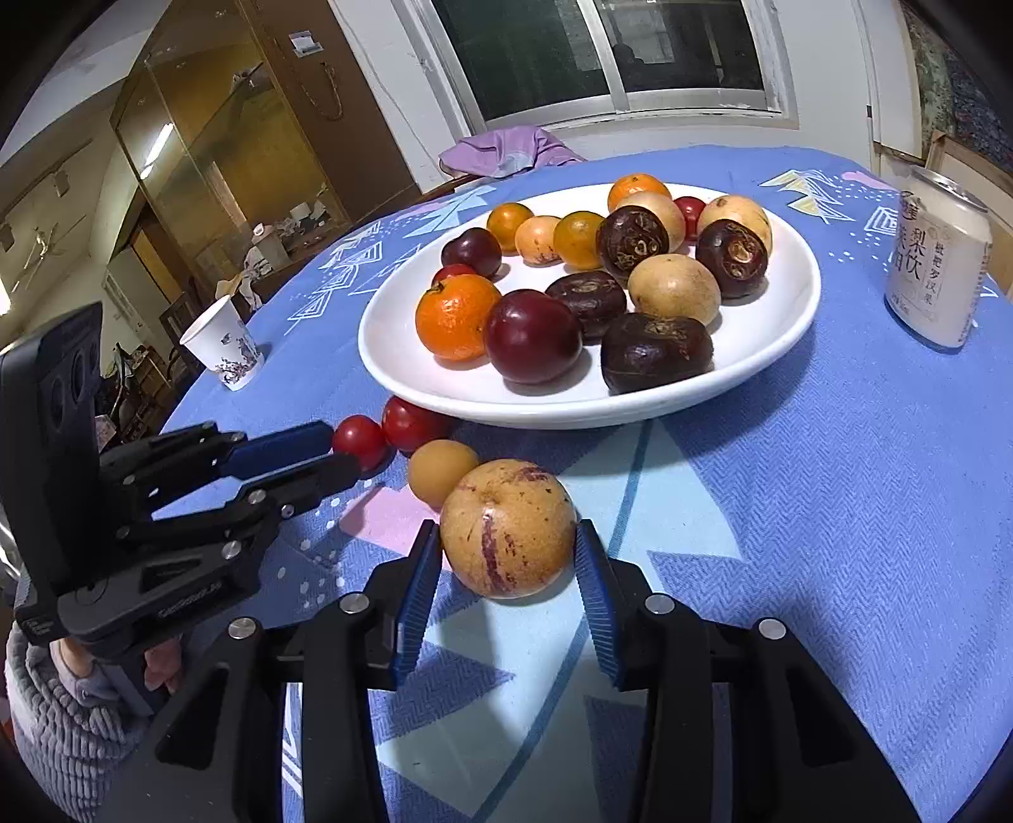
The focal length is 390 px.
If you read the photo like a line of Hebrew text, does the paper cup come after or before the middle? after
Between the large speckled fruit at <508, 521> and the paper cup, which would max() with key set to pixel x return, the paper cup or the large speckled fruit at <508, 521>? the large speckled fruit
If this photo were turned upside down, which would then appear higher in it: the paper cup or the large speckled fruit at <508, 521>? the large speckled fruit
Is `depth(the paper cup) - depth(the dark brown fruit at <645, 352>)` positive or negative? positive
